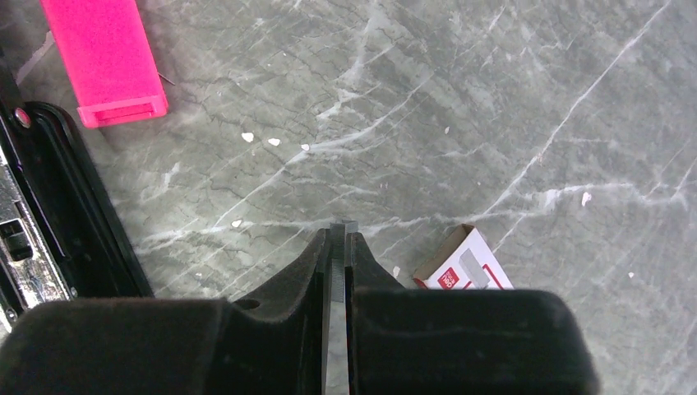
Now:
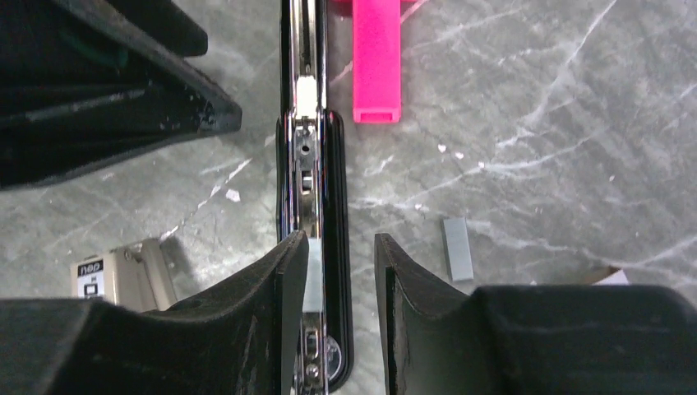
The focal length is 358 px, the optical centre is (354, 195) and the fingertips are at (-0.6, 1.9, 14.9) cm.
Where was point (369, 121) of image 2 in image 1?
[116, 121]
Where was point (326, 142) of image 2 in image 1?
[33, 163]
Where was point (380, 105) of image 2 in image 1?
[127, 96]
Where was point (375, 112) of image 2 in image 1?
[120, 107]
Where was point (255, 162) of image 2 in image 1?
out of view
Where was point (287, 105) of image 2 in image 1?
out of view
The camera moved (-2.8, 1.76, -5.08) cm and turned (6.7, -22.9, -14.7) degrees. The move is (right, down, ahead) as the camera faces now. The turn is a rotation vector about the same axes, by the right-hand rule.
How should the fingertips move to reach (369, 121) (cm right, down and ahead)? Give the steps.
In image 1: (116, 121)
Lens distortion: small
Corrected for the turn = (116, 121) rotated by (-6.7, 22.9, 14.7) degrees = (304, 140)
Parallax in x = 304 - 369 = -65 px
Pixels from centre = 304 - 354 = -50 px
Depth = (focal length * move right - pixels from centre * move ahead) / parallax = (358 * (-2.8) - (-50) * (-5.08)) / (-65) = (-1002.4 - 254) / (-65) = -1256.4 / (-65) = 19.3 cm
Right of the camera = (x - centre x) * depth / focal length = (369 - 354) * 19.3 / 358 = 0.8 cm
Down from the camera = (y - centre y) * depth / focal length = (121 - 195) * 19.3 / 358 = -4.0 cm
From the fingertips = (right, down, depth) - fingertips = (0.8, -4.0, 19.3) - (-0.6, 1.9, 14.9) = (1.4, -5.9, 4.4) cm
Would closing now pinch that exact spot? no
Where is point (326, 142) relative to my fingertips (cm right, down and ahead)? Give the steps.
In image 1: (33, 163)
Lens distortion: small
Corrected for the turn = (33, 163) rotated by (-6.7, 22.9, 14.7) degrees = (241, 160)
Parallax in x = 241 - 326 = -85 px
Pixels from centre = 241 - 354 = -113 px
Depth = (focal length * move right - pixels from centre * move ahead) / parallax = (358 * (-2.8) - (-113) * (-5.08)) / (-85) = (-1002.4 - 574.04) / (-85) = -1576.44 / (-85) = 18.5 cm
Right of the camera = (x - centre x) * depth / focal length = (326 - 354) * 18.5 / 358 = -1.4 cm
Down from the camera = (y - centre y) * depth / focal length = (142 - 195) * 18.5 / 358 = -2.7 cm
From the fingertips = (right, down, depth) - fingertips = (-1.4, -2.7, 18.5) - (-0.6, 1.9, 14.9) = (-0.8, -4.6, 3.6) cm
Would closing now pinch that exact spot? no
